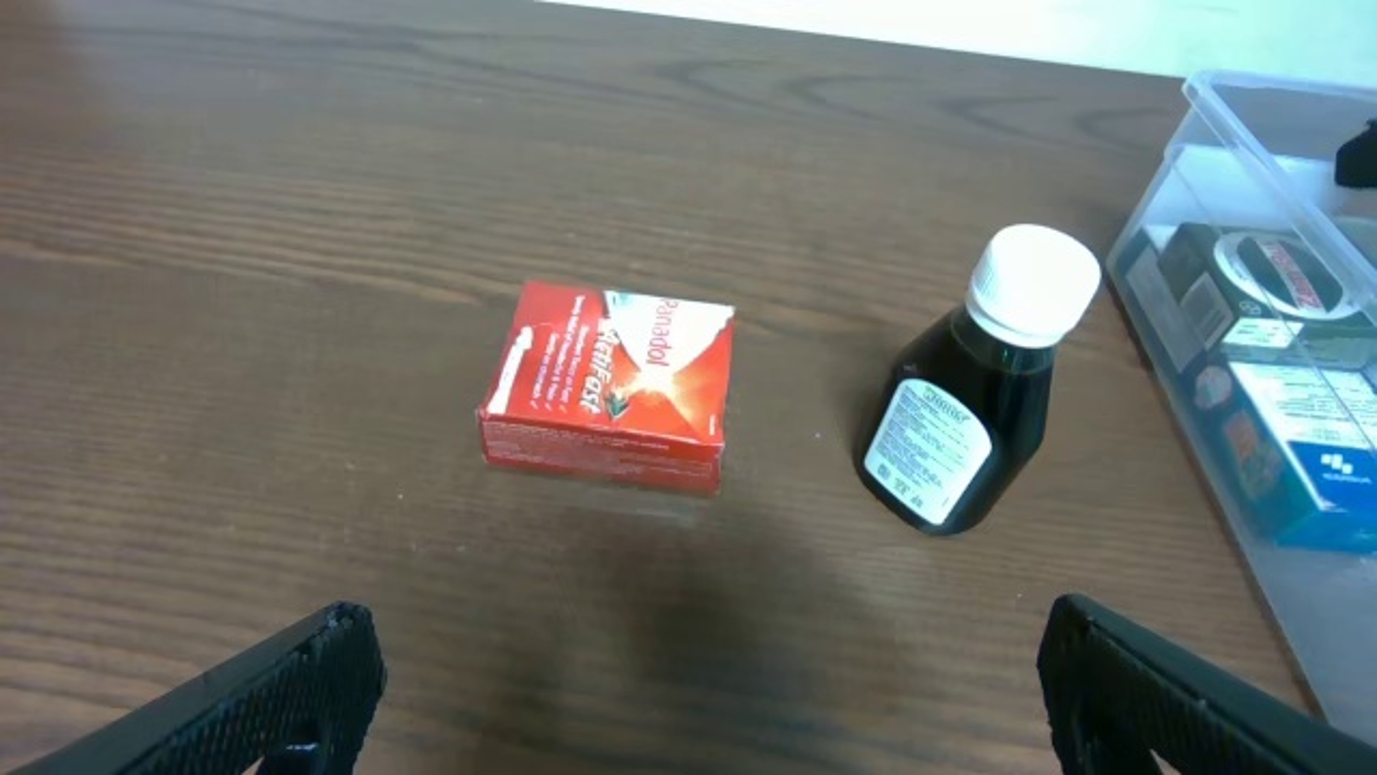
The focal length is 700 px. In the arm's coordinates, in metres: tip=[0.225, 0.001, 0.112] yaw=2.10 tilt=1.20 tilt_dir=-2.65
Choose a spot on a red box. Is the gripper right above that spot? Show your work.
Red box: pixel (605, 407)
Where the gripper would land: below the image
Error right in the image ≈ -0.020 m
Error up in the image ≈ 0.120 m
Image right, in the arm's axes = (cos(yaw), sin(yaw)) = (cos(2.10), sin(2.10)) = (-0.505, 0.863)
Image up, in the arm's axes = (-sin(yaw), cos(yaw)) = (-0.863, -0.505)
Move = error right × image right + error up × image up = -0.020 × (-0.505, 0.863) + 0.120 × (-0.863, -0.505) = (-0.093, -0.078) m
Goal = tip + move = (0.225, 0.001) + (-0.093, -0.078) = (0.132, -0.077) m
Distance to move = √((-0.093)² + (-0.078)²) = 0.121 m
Lined up (within 0.02 m)? 0.121 ≥ 0.02, so no
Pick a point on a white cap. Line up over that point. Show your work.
White cap: pixel (1035, 280)
Where the gripper would land: below the image
Error right in the image ≈ 0.092 m
Error up in the image ≈ 0.106 m
Image right, in the arm's axes = (cos(yaw), sin(yaw)) = (cos(2.10), sin(2.10)) = (-0.505, 0.863)
Image up, in the arm's axes = (-sin(yaw), cos(yaw)) = (-0.863, -0.505)
Move = error right × image right + error up × image up = 0.092 × (-0.505, 0.863) + 0.106 × (-0.863, -0.505) = (-0.138, 0.026) m
Goal = tip + move = (0.225, 0.001) + (-0.138, 0.026) = (0.087, 0.027) m
Distance to move = √((-0.138)² + 0.026²) = 0.140 m
Lined up before the move (within 0.02 m)? 0.140 ≥ 0.02, so no
